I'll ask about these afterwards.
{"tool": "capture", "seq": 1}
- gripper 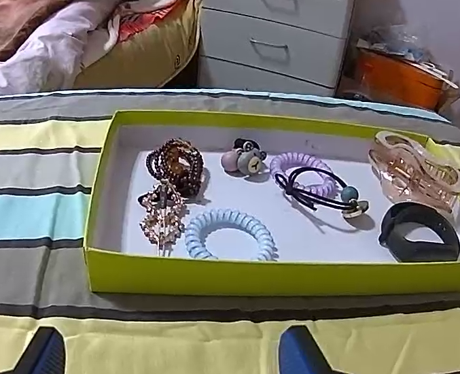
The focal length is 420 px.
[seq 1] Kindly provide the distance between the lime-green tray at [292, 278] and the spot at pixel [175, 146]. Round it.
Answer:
13cm
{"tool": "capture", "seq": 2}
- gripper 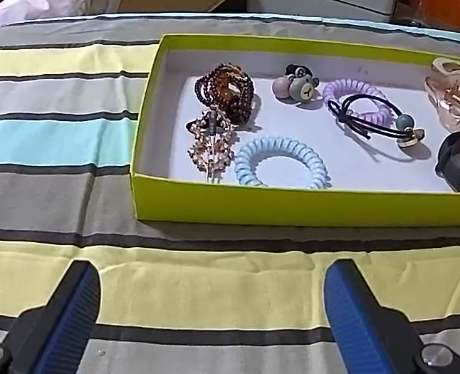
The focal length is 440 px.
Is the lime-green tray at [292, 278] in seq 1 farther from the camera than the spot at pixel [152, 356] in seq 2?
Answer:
yes
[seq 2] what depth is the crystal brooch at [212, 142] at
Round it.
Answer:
27cm
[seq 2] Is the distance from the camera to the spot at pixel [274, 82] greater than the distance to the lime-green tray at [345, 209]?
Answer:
yes
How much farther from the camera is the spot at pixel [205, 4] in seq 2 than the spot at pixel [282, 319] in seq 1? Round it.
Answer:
74cm
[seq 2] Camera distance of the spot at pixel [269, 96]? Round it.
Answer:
31cm
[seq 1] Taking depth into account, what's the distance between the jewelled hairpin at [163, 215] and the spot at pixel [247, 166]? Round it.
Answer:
7cm
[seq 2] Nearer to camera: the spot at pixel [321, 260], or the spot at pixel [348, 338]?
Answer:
the spot at pixel [348, 338]
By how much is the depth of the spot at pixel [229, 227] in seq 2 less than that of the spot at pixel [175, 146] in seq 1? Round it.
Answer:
7cm
